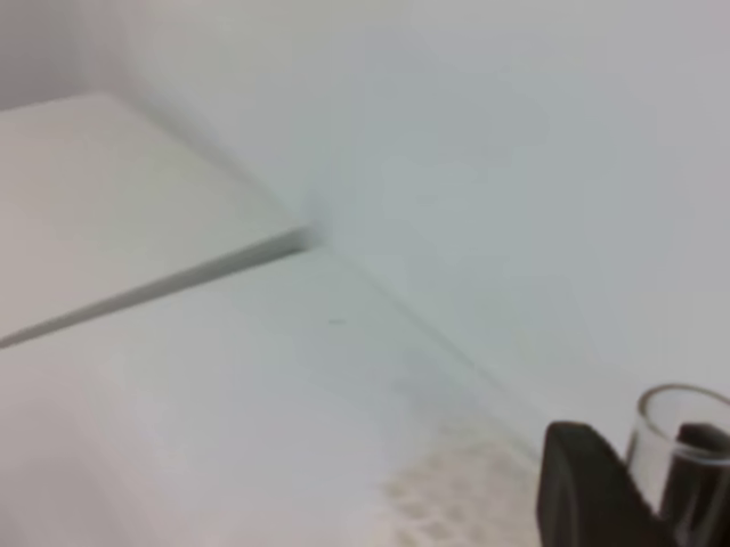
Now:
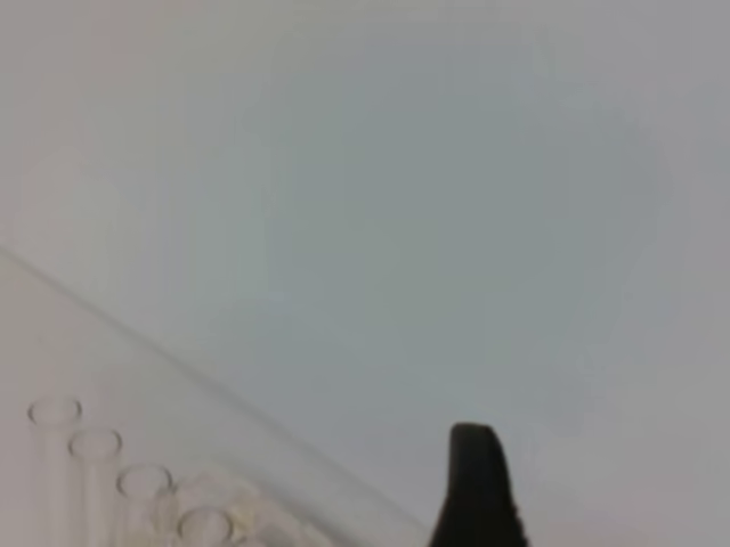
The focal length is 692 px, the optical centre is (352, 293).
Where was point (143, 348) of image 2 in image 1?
[442, 338]
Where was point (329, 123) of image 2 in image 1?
[579, 210]
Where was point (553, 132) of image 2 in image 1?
out of view
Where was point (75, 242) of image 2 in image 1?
[401, 258]
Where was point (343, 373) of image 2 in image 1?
[582, 377]
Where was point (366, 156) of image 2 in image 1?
[604, 236]
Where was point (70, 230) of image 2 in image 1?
[398, 250]
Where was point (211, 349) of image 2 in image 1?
[489, 346]
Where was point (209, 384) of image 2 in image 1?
[486, 371]
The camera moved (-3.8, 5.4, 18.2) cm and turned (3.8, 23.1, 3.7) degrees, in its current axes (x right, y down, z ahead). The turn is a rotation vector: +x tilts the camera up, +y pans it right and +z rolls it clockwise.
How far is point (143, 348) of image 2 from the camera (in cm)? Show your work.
Same point in image 1: (442, 338)
Lens distortion: small
Without the rotation = (442, 338) rotated by (-3.8, -23.1, -3.7) degrees = (162, 390)
Parallax in y = 390 - 348 = 42 px
Pixels from centre = 390 - 293 = 97 px
Depth = (focal length · move down - pixels from centre · move ahead) / parallax = (692 · 5.4 - 97 · 18.2) / 42 = (3736.8 - 1765.4) / 42 = 1971.4 / 42 = 46.9 cm
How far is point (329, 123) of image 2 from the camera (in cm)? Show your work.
Same point in image 1: (579, 210)
Lens distortion: small
Without the rotation = (579, 210) rotated by (-3.8, -23.1, -3.7) degrees = (288, 255)
Parallax in y = 255 - 123 = 132 px
Pixels from centre = 255 - 293 = -38 px
Depth = (focal length · move down - pixels from centre · move ahead) / parallax = (692 · 5.4 - (-38) · 18.2) / 132 = (3736.8 - (-691.6)) / 132 = 4428.4 / 132 = 33.5 cm
